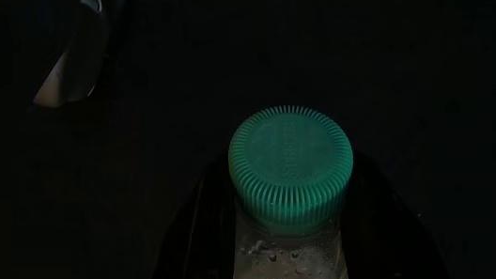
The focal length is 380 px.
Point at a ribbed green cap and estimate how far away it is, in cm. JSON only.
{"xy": [289, 166], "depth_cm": 8.2}
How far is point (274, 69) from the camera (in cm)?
57.9
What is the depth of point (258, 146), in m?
0.090
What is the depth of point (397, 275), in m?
0.071
